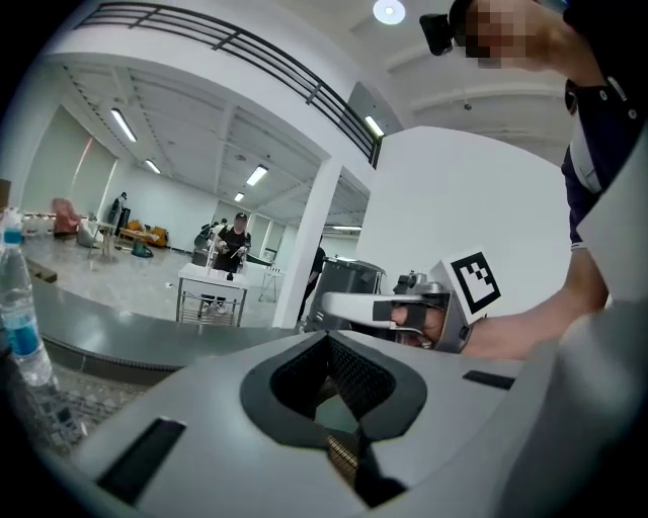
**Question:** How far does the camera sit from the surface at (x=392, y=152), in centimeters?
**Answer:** 219.0 centimeters

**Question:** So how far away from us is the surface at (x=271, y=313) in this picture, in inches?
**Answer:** 105.1 inches

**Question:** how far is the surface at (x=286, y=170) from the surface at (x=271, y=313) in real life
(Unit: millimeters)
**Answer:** 2785 millimeters

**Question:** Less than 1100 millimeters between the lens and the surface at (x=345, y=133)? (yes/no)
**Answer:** no

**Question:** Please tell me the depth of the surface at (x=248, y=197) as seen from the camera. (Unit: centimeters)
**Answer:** 486.8 centimeters

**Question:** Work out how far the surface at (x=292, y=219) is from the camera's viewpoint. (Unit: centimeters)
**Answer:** 532.8 centimeters

